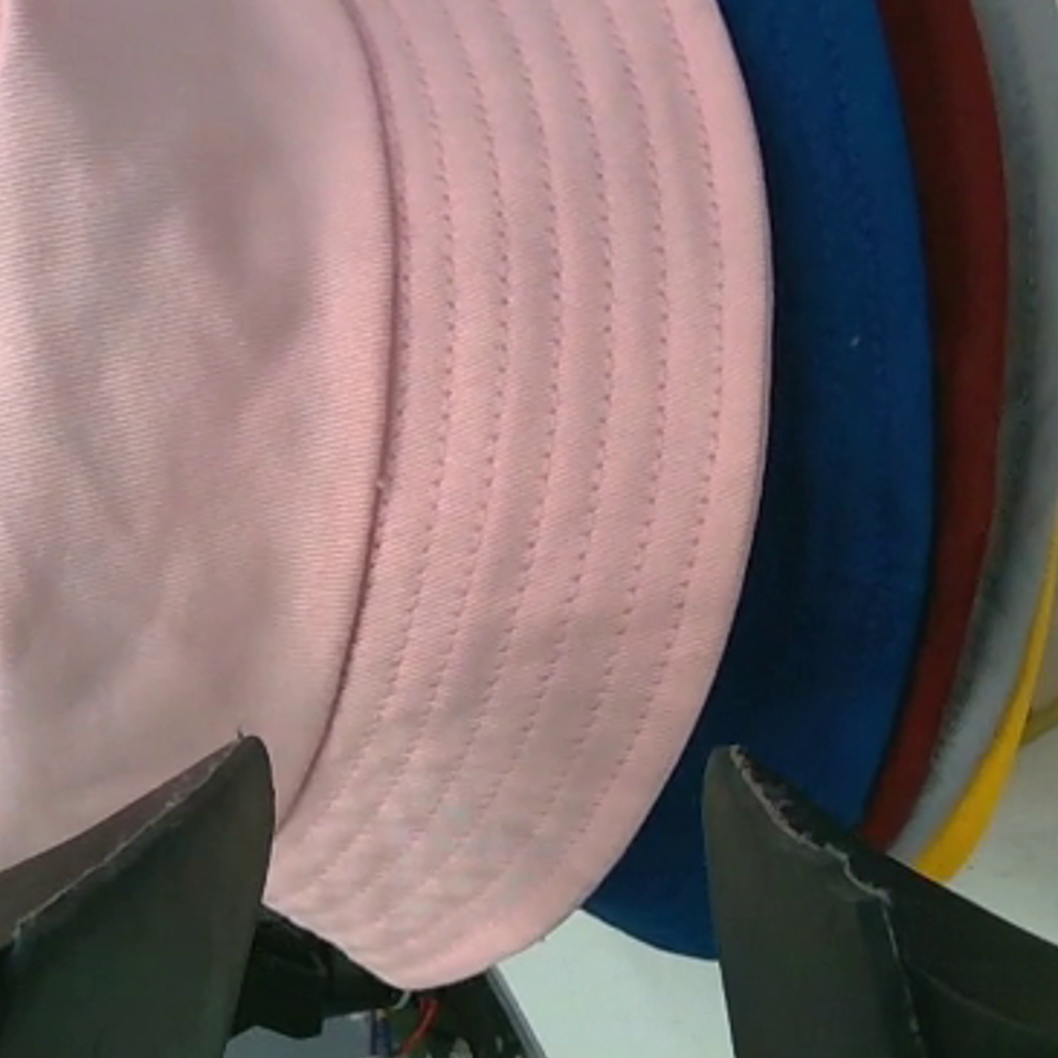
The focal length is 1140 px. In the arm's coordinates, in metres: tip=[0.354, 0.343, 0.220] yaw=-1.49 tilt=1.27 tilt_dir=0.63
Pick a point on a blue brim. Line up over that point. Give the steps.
Blue brim: at (827, 624)
Going straight down, the gripper lands at: (878, 762)
Gap right in the image ≈ 0.003 m
Gap up in the image ≈ 0.022 m
Image right, in the arm's axes = (cos(yaw), sin(yaw)) = (cos(-1.49), sin(-1.49)) = (0.081, -0.997)
Image up, in the arm's axes = (-sin(yaw), cos(yaw)) = (0.997, 0.081)
Move = gap right × image right + gap up × image up = 0.003 × (0.081, -0.997) + 0.022 × (0.997, 0.081) = (0.022, -0.001) m
New position = tip + move = (0.354, 0.343) + (0.022, -0.001) = (0.376, 0.342) m
Length of the move = √(0.022² + (-0.001)²) = 0.022 m
Already lined up (within 0.02 m)? 0.022 ≥ 0.02, so no
